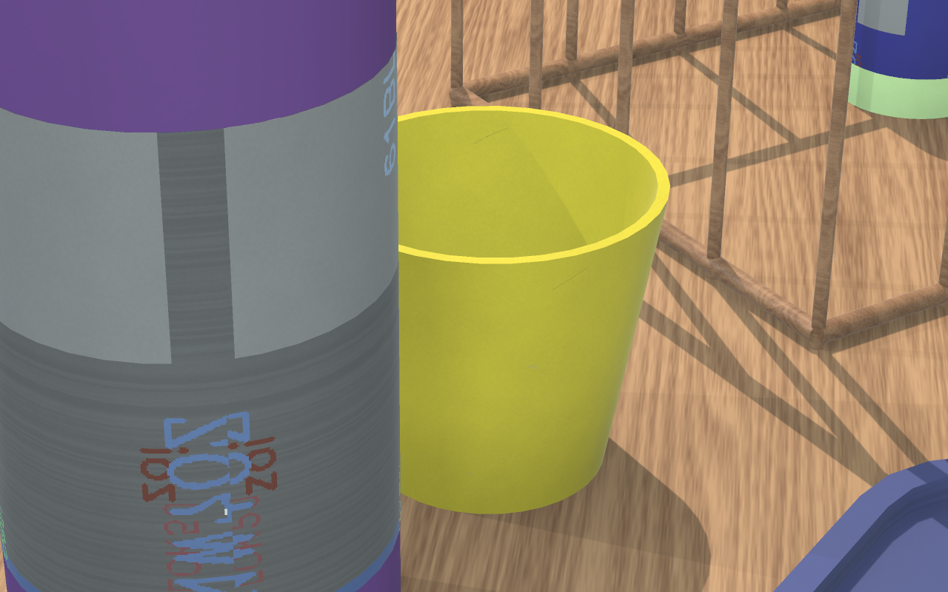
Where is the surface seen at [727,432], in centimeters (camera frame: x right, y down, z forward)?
(6.9, 3.7, 61.3)

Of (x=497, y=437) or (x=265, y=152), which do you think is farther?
(x=497, y=437)

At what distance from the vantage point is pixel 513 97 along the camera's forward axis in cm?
80.6

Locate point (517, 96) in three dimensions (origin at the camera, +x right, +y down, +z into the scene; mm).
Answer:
(15, -71, 806)

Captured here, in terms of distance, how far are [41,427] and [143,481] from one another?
0.077ft

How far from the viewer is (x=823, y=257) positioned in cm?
63.7

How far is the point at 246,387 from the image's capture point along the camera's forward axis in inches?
17.31

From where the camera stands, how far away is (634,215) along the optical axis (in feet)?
1.916

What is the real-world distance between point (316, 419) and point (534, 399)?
0.370ft

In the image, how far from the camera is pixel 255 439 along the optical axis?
44.6cm

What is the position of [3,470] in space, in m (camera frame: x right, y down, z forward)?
(-0.098, 0.036, 0.471)

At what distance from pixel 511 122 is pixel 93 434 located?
19.4cm

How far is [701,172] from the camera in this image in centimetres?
75.3

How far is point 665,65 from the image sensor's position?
0.832 meters

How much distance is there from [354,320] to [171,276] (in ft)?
0.140

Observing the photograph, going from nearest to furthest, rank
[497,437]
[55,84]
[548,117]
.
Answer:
[55,84] < [497,437] < [548,117]

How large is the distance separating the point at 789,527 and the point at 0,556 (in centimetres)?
19.7

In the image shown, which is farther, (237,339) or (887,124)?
(887,124)

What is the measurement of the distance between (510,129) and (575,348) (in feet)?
0.261

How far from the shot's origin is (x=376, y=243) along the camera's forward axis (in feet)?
1.479

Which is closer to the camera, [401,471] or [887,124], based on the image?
[401,471]

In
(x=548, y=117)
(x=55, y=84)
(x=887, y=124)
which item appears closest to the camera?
(x=55, y=84)

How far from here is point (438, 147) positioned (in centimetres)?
60.4
